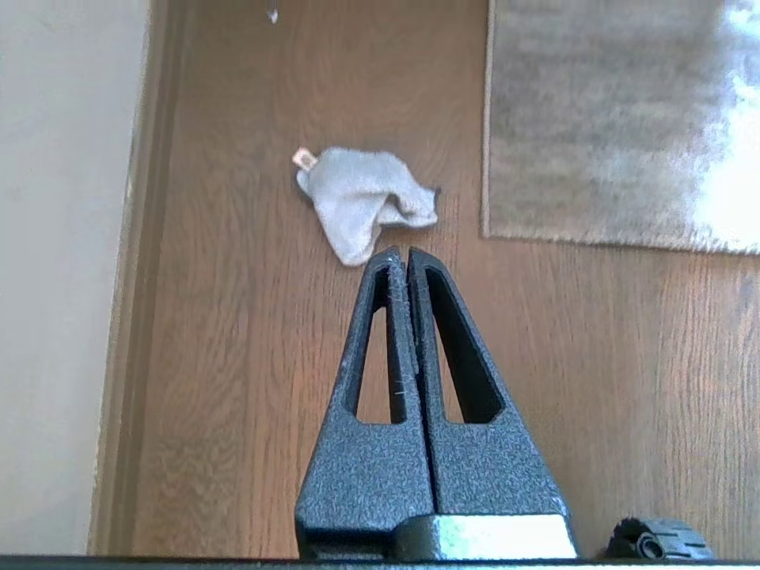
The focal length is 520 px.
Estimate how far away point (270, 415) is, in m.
0.628
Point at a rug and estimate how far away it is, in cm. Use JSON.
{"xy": [674, 139], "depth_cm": 65.5}
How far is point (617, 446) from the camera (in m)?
0.629
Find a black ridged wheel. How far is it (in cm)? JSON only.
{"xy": [653, 539], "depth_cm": 52.8}
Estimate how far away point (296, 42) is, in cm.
67.0
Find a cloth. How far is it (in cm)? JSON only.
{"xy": [361, 187], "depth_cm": 59.4}
